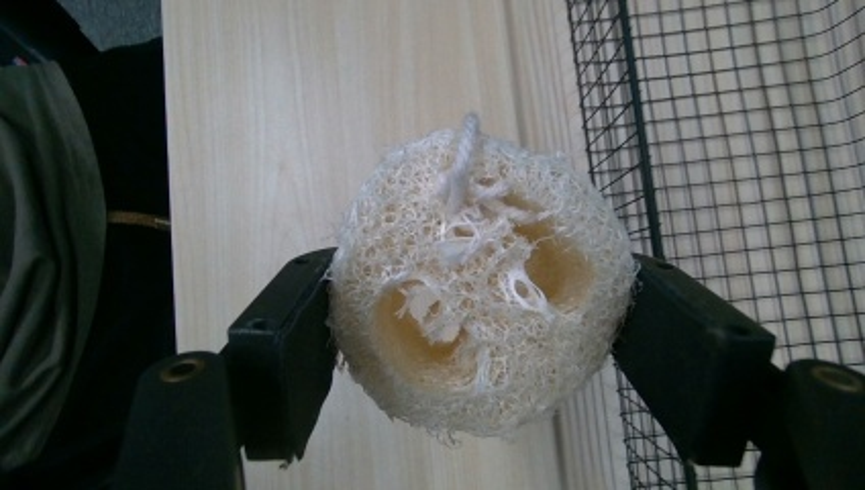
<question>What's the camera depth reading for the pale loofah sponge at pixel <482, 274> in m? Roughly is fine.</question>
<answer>0.08 metres</answer>
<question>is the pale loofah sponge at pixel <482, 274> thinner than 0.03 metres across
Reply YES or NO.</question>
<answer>NO</answer>
